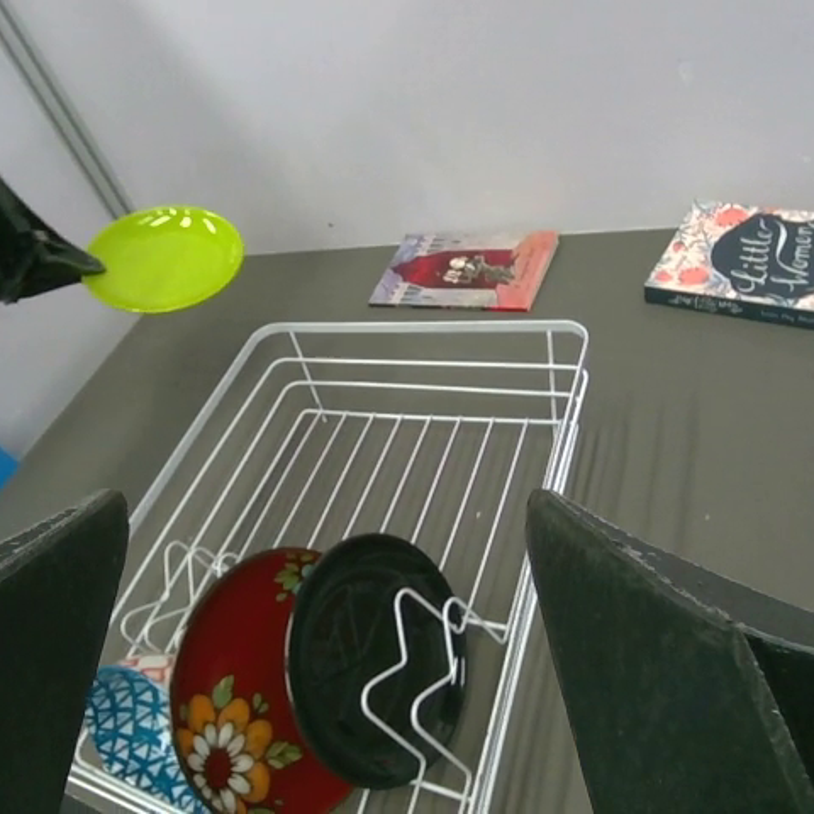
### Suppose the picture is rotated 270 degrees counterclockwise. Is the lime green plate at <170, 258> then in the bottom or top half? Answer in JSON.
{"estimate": "top"}

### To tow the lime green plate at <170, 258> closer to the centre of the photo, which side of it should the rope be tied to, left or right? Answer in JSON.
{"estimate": "right"}

